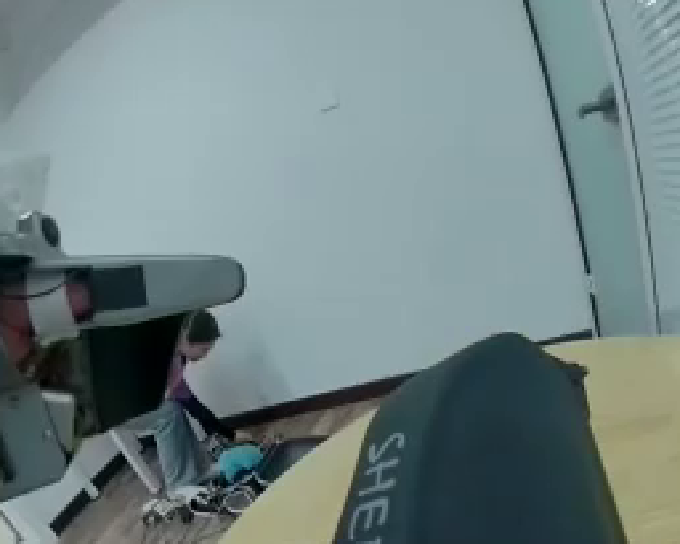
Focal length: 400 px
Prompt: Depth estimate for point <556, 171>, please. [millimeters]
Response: It's roughly 1493 millimeters from the lens.

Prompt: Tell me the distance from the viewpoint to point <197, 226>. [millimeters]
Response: Maybe 2248 millimeters.

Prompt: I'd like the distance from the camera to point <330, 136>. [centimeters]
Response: The depth is 185.1 centimeters.

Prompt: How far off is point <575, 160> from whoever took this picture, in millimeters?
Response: It's about 1301 millimeters away.

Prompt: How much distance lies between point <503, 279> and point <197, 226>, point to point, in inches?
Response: Roughly 62.3 inches.

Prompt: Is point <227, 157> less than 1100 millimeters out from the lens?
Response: no

